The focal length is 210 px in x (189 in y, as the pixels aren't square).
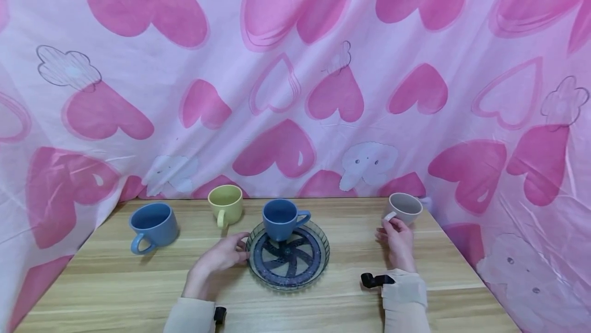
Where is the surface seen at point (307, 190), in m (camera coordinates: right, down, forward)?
(0.044, 0.092, 0.716)

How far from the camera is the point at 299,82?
49.8 cm

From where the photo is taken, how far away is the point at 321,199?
0.734 m

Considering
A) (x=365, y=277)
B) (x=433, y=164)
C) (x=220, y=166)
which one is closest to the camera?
(x=365, y=277)

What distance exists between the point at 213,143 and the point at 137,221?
0.869 feet

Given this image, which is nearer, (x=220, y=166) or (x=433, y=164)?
(x=220, y=166)

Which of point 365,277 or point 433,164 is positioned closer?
point 365,277

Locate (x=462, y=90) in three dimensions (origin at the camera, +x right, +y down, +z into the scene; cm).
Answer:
(43.1, -21.5, 55.2)

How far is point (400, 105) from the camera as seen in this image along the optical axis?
0.572 meters

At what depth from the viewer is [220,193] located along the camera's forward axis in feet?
1.910

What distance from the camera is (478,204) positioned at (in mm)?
587

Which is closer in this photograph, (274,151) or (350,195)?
(274,151)

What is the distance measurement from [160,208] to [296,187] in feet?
1.246

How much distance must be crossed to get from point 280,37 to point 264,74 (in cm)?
10.3

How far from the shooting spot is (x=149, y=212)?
0.518m

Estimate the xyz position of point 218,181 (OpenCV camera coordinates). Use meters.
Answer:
(-0.240, 0.053, 0.674)

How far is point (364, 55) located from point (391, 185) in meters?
0.463

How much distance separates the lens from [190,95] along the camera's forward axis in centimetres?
51.5

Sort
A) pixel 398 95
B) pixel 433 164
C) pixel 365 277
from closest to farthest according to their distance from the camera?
1. pixel 365 277
2. pixel 398 95
3. pixel 433 164

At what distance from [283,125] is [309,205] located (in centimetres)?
30.6

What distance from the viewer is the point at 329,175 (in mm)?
693

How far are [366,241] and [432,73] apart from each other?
532 millimetres

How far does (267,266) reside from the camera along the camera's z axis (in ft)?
1.722
